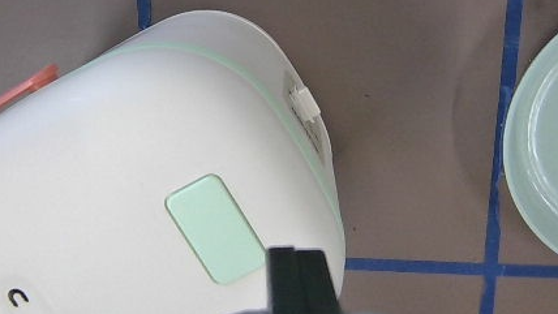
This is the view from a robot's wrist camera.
Q: Does the green button stretch wider than 2 inches? (Y/N)
A: N
Q: Give me a length estimate for the green button. Use inches. Just the number.
A: 1.7
